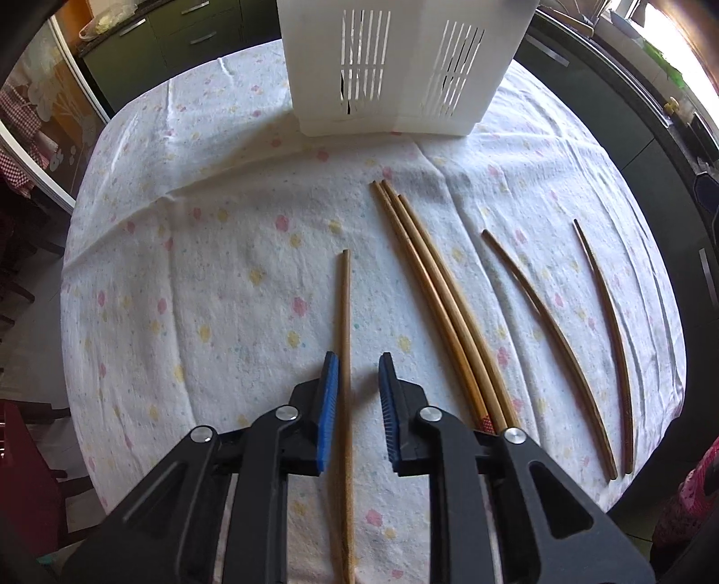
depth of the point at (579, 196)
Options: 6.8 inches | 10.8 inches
6.8 inches
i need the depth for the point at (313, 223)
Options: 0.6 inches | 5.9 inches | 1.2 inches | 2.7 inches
5.9 inches
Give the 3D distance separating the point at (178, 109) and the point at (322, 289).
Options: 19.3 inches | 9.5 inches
9.5 inches
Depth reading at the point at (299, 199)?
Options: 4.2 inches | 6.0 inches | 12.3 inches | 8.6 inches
6.0 inches
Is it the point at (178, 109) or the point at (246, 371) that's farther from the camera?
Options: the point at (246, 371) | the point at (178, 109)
the point at (178, 109)
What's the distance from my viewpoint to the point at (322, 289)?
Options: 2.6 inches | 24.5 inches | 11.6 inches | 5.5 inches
5.5 inches
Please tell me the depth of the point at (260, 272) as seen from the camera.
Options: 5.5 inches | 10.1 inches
5.5 inches
